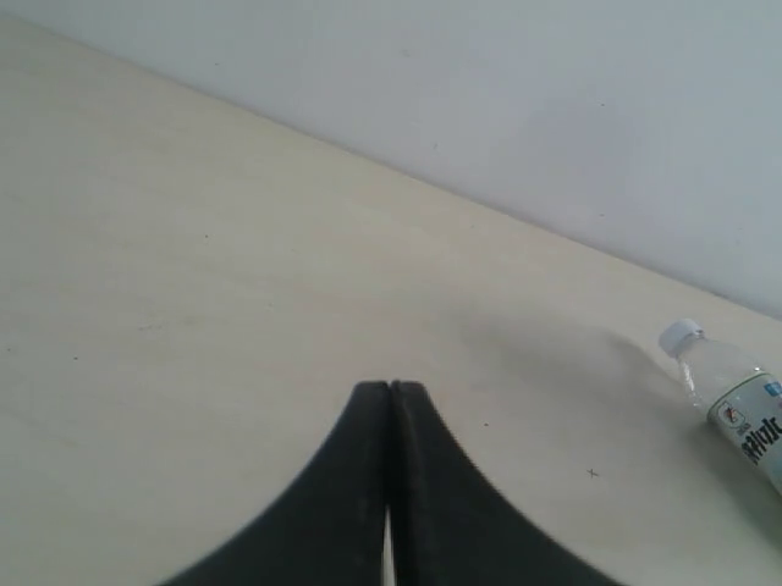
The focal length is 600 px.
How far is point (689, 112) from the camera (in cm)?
70.4
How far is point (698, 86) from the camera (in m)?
0.684
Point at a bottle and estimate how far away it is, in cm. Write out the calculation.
Position in the image: (739, 409)
Edges: (711, 422), (766, 372)
Span in pixels = √((766 − 711)² + (422 − 372)²) = 74 px
Real span ≈ 6.6 cm
Distance = focal length × real span ÷ span in pixels = 600 × 6.6 ÷ 74 = 53.5 cm
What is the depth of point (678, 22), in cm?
63.9
